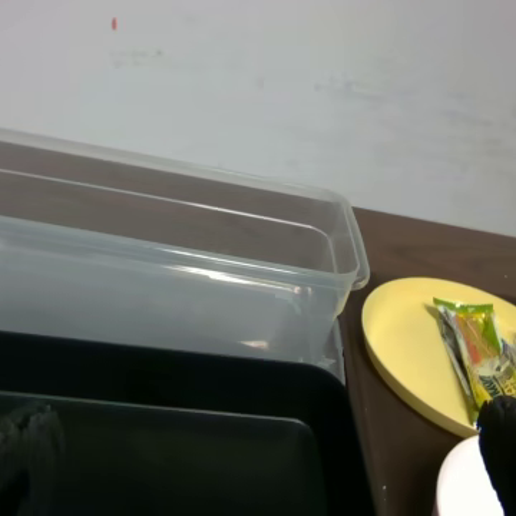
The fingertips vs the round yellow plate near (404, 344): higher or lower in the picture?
Lower.
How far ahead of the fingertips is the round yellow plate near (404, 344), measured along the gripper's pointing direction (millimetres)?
Roughly 239 mm.
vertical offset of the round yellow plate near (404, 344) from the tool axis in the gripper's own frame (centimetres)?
Down by 16 cm.
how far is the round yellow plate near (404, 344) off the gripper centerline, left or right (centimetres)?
Right by 11 cm.
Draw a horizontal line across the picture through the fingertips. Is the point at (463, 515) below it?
Yes.
